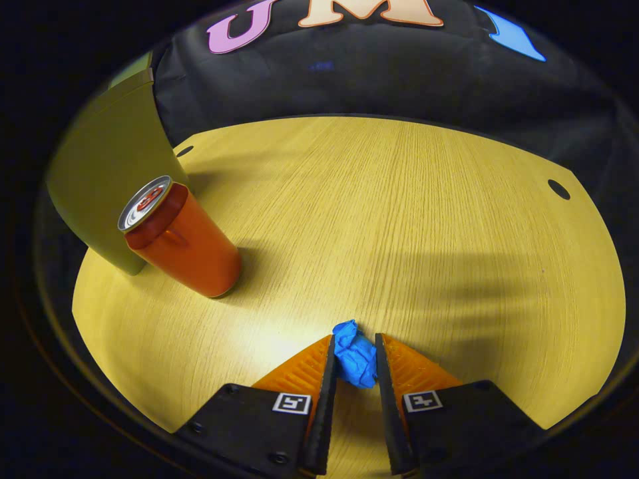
How far does the point at (177, 211) lie from the point of view of this shot? (Unit: inches) 4.3 in
The point at (373, 262) is how far from the point at (210, 309)? (Unit: inches) 5.9 in
What's the extra depth of the point at (355, 173) beyond the point at (210, 309)? (Unit: inches) 3.0 in
How far does the point at (203, 172) lie from the point of view of this shot? (Unit: inches) 12.3 in
Find out if the point at (198, 219) is farther than 4 in from the camera yes
